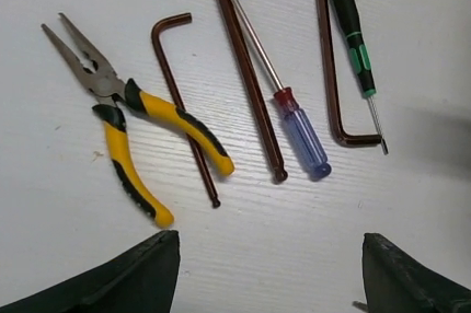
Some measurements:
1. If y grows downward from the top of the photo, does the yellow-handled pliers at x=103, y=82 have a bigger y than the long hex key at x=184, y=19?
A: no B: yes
B
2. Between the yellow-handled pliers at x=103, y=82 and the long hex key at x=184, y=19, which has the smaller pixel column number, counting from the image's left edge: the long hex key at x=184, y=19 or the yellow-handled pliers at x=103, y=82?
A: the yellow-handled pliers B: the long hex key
A
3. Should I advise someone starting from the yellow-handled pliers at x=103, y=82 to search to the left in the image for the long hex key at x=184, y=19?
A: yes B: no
B
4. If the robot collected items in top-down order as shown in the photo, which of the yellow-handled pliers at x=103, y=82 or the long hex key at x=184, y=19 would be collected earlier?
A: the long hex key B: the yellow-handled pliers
A
